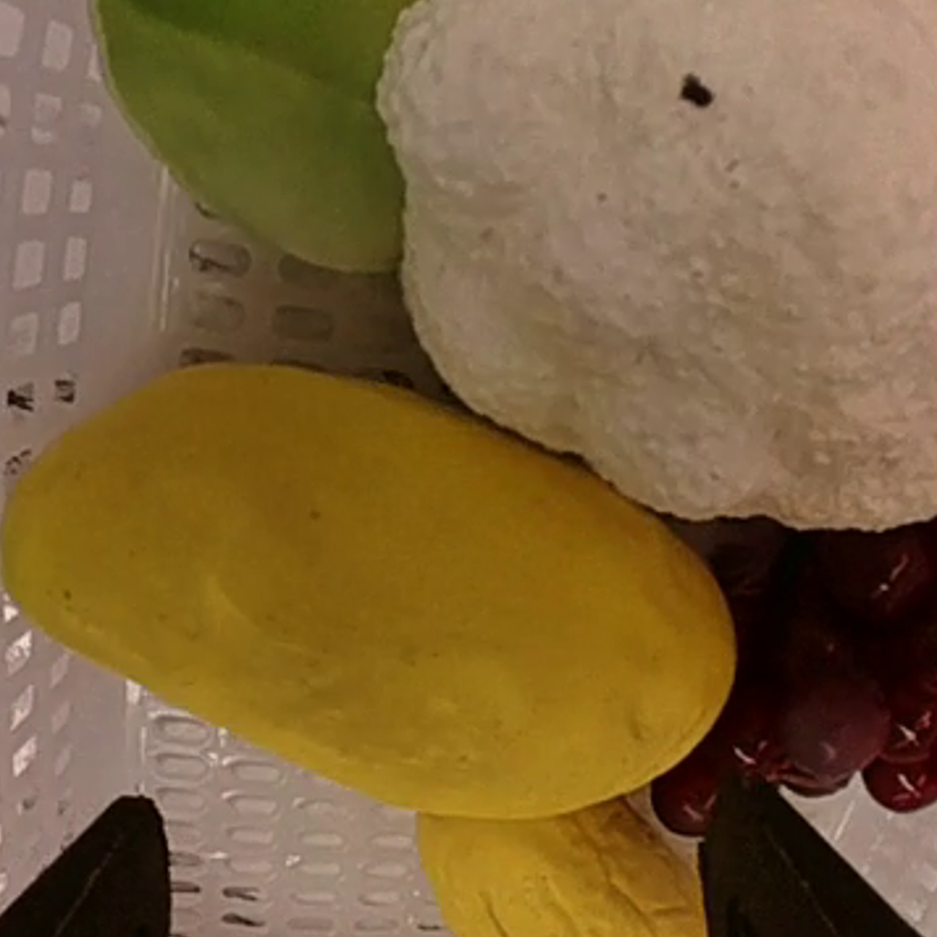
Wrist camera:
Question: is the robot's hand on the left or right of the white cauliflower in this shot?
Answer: Left

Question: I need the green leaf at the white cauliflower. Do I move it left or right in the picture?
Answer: Right

